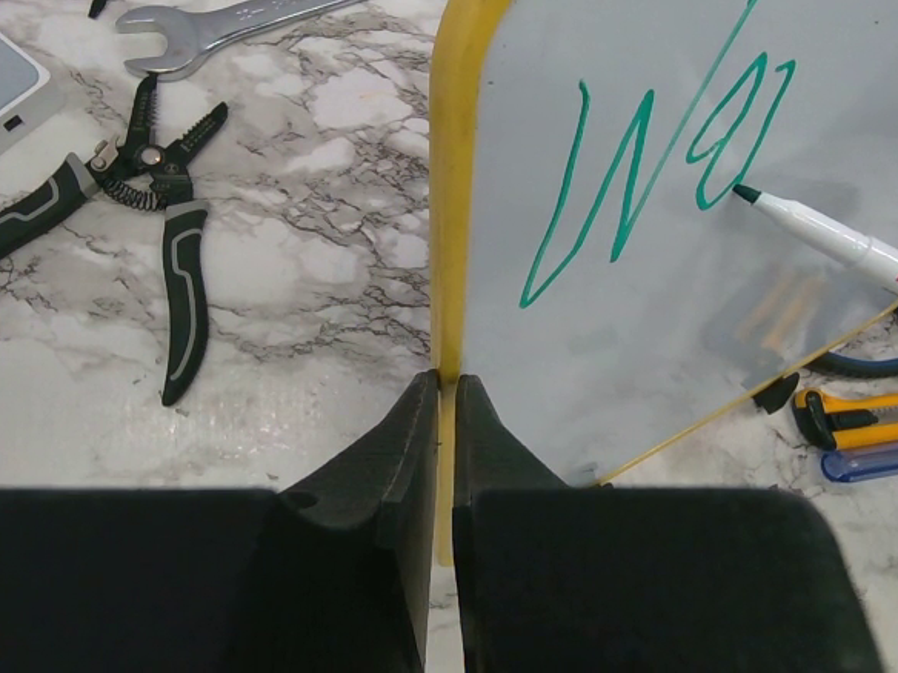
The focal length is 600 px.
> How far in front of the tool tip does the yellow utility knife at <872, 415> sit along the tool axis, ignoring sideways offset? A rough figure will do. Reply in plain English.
About 11 centimeters.
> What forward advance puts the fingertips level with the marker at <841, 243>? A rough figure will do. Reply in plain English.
The marker at <841, 243>: 3 centimeters.
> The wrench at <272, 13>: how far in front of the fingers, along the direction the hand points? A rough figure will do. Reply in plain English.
Still 28 centimeters.
